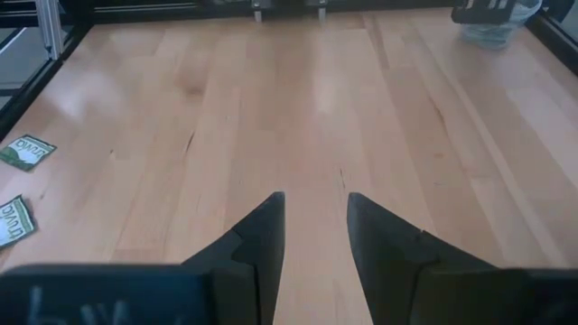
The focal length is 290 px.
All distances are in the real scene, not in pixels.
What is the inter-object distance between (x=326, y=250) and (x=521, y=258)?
0.16 metres

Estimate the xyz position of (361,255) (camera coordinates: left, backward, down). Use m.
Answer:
(-0.023, -0.091, 0.029)

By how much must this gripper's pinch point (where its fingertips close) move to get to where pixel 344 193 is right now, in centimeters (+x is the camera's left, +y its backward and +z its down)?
(-4.4, -17.3, 1.2)

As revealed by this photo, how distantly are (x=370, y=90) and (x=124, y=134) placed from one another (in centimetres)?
30.5

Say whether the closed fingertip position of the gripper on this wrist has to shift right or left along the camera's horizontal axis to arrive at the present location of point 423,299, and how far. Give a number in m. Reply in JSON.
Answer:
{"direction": "right", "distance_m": 0.017}

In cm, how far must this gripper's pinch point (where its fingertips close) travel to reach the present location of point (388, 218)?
3.2

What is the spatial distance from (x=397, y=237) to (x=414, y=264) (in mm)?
10

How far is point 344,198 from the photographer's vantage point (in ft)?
0.92

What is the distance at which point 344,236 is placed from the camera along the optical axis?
0.839ft

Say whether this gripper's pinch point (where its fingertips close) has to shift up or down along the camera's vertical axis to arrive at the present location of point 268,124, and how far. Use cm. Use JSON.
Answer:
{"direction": "up", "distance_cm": 6.2}

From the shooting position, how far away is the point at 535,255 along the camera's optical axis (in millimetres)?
238

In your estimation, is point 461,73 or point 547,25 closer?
point 461,73

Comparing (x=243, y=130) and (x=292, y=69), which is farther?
(x=292, y=69)

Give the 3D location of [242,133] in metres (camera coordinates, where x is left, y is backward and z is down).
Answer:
(0.052, -0.338, -0.033)

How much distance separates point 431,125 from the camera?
0.33 metres

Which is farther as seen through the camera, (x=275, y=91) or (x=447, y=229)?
(x=275, y=91)

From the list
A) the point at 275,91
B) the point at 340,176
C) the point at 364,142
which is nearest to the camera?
the point at 340,176

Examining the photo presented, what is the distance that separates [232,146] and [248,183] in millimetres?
55

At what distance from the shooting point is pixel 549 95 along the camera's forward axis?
0.35 meters

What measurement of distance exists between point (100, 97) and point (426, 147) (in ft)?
1.36

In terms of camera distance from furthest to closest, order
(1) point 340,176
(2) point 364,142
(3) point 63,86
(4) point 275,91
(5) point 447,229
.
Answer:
(3) point 63,86, (4) point 275,91, (2) point 364,142, (1) point 340,176, (5) point 447,229

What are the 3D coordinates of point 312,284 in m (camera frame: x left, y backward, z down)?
(-0.019, -0.232, 0.098)

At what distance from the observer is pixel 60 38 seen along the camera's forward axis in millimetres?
465

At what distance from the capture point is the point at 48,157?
0.33m

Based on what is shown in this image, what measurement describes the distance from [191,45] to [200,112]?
161mm

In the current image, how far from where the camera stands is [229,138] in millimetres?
332

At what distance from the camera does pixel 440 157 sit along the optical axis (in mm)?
304
